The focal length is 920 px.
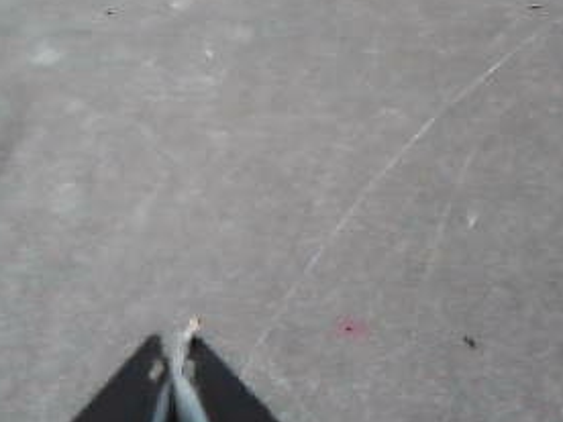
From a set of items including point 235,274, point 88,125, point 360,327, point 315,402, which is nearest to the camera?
point 315,402

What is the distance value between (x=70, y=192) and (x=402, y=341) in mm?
148

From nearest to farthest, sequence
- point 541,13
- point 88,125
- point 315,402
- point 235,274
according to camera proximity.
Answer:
point 315,402 → point 235,274 → point 88,125 → point 541,13

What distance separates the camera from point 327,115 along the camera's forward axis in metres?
0.41

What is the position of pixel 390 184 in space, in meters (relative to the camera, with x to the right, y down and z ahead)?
(0.042, -0.011, 0.368)

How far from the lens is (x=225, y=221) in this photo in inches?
13.77

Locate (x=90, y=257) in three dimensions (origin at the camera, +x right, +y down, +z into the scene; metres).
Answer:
(-0.070, 0.017, 0.333)

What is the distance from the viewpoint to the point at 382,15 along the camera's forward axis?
490mm

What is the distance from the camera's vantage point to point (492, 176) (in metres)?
0.37

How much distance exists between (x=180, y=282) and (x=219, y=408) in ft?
0.72

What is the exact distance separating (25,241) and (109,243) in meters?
0.03

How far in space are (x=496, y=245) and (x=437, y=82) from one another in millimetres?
118

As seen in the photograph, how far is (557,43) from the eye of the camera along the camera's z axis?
0.46 meters

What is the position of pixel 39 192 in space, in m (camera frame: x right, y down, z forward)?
(-0.098, -0.007, 0.366)

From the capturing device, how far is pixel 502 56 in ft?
1.48

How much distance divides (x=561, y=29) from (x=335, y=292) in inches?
8.92

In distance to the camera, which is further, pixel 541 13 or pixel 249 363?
pixel 541 13

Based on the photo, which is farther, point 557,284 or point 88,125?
point 88,125

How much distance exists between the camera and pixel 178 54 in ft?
1.51

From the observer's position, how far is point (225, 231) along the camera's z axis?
345 mm

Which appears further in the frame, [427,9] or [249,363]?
[427,9]

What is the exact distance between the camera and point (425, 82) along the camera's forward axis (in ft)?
1.42

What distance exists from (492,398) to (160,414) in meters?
0.19
